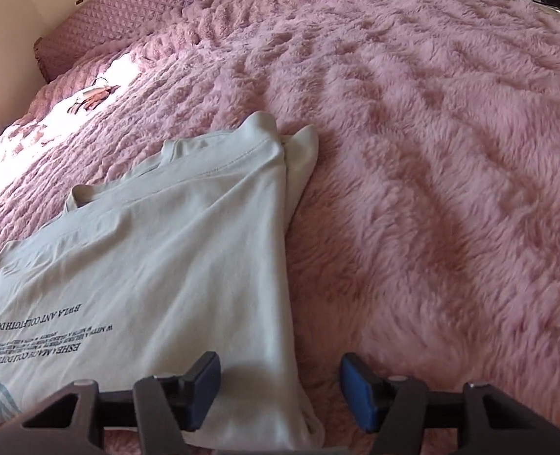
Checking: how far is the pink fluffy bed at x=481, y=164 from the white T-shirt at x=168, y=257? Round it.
about 19 cm
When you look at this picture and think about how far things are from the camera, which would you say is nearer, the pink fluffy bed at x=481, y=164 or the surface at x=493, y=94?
the pink fluffy bed at x=481, y=164
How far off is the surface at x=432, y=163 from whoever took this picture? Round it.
about 21 cm
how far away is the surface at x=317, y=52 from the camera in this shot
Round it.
about 52 cm
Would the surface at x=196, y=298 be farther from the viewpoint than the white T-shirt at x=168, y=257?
no
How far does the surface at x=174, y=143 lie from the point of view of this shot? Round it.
about 38 cm
